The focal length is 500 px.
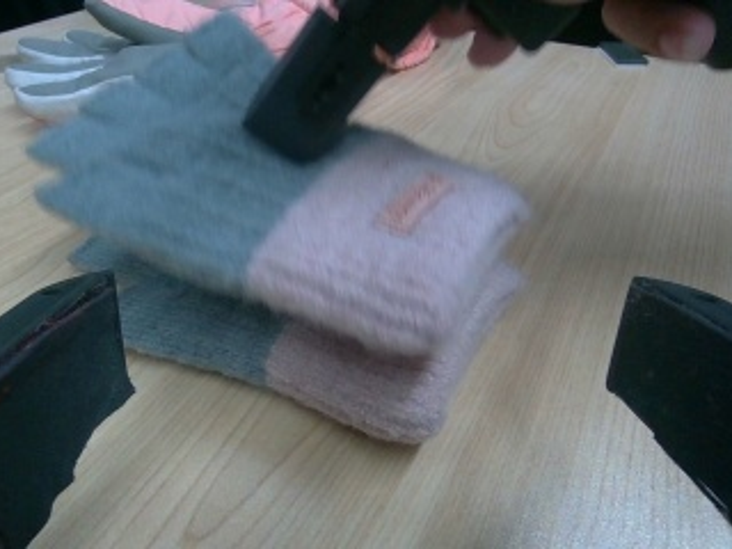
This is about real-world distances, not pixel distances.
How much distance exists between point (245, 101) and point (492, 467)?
13.9 centimetres

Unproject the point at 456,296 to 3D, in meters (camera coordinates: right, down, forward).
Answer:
(0.021, 0.005, 0.121)

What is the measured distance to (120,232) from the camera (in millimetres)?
128

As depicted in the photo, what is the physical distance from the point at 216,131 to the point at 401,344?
0.090m

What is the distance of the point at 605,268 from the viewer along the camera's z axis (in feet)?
0.657

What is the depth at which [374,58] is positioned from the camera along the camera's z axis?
131mm

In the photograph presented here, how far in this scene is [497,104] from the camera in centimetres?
31.7

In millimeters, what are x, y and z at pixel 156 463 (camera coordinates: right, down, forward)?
(-57, 52, 131)

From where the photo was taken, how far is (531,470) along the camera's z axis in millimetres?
137

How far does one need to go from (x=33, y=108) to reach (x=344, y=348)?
252mm

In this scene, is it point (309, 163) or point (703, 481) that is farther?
point (309, 163)

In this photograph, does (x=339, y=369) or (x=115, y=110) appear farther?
(x=115, y=110)

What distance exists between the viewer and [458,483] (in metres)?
0.132

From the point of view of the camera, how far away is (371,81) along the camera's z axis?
0.136 metres

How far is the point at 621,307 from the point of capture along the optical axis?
0.185 meters

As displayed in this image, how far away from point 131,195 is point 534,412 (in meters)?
0.132
